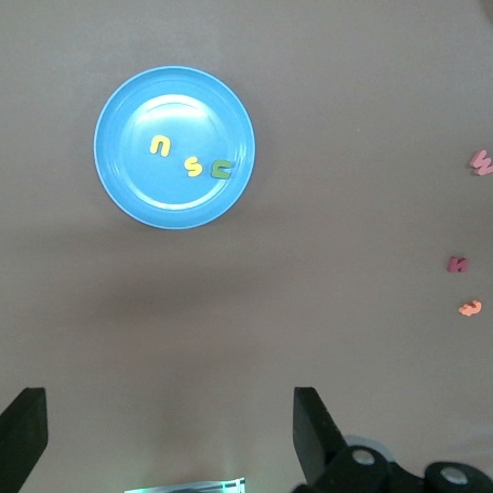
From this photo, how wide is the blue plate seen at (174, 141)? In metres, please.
The real width of the blue plate seen at (174, 141) is roughly 0.197 metres.

